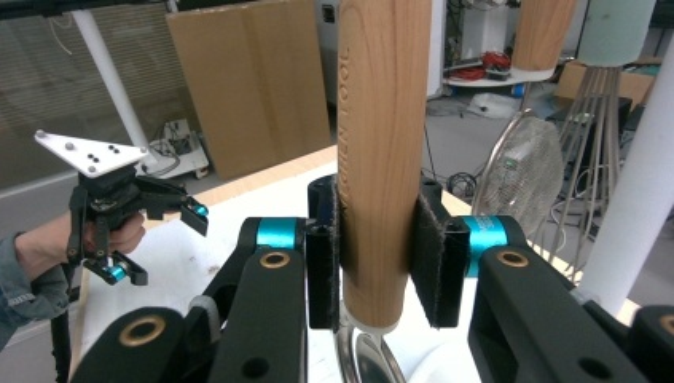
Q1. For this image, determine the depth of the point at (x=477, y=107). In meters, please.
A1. 2.524 meters.

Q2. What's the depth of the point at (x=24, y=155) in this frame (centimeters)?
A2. 226.5 centimeters.

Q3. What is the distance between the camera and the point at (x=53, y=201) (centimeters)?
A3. 215.7 centimeters.

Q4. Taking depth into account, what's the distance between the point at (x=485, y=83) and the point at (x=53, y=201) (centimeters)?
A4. 305.2 centimeters.

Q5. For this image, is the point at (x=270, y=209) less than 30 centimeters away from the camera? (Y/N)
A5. N.

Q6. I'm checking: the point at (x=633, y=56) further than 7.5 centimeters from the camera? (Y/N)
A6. Y.

